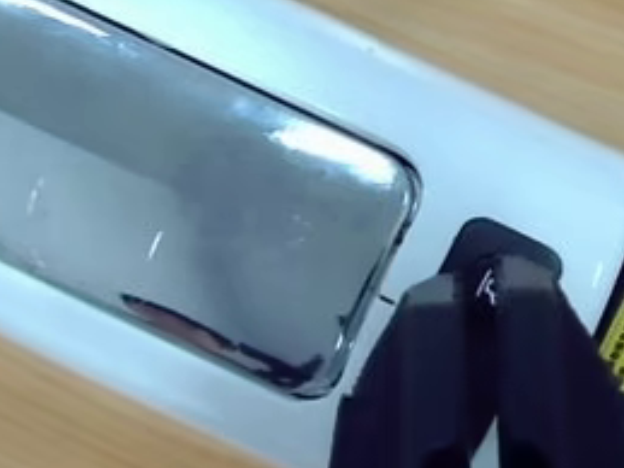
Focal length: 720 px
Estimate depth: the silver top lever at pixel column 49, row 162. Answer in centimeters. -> 15.0 centimeters
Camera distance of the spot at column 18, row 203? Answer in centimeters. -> 15.3 centimeters
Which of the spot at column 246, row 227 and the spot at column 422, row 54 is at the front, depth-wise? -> the spot at column 246, row 227
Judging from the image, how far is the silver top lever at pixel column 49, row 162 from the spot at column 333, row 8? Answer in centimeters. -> 24.7 centimeters
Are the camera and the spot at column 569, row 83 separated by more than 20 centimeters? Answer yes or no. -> yes
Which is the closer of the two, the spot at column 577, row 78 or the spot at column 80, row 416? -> the spot at column 577, row 78
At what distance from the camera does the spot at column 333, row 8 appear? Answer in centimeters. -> 37.0 centimeters
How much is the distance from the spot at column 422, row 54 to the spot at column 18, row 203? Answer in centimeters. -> 24.6 centimeters
